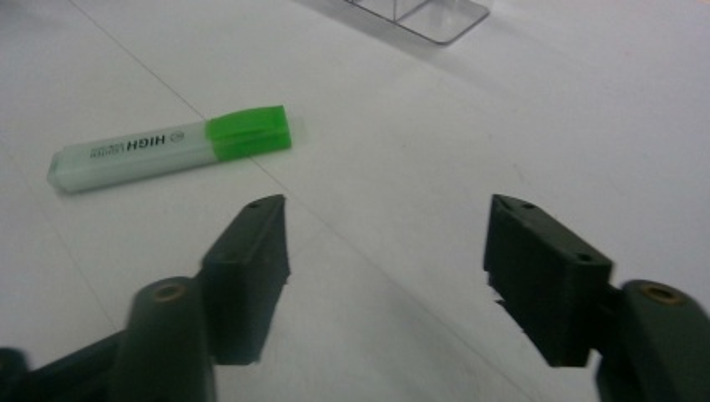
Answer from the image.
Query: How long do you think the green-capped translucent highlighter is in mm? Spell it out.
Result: One hundred seventeen millimetres
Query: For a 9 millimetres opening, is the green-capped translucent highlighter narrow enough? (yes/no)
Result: No
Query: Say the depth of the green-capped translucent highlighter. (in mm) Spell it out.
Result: One hundred seventy-nine millimetres
